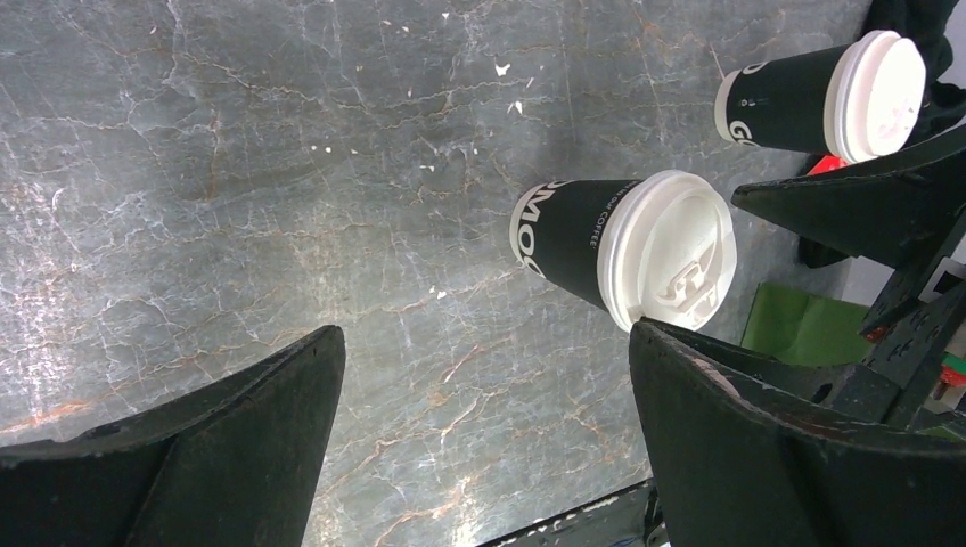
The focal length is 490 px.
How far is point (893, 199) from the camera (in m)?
0.199
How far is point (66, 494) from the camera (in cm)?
5.2
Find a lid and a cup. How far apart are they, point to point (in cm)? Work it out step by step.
Lid: at (665, 270), depth ≈ 24.4 cm
Cup: at (625, 239), depth ≈ 23.2 cm
Difference across the image ≈ 2.7 cm
Depth difference = 24.4 - 23.2 = 1.2 cm
Total distance = √(difference across the image² + depth difference²) = √(2.7² + 1.2²) = 3.0 cm
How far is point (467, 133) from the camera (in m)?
0.298
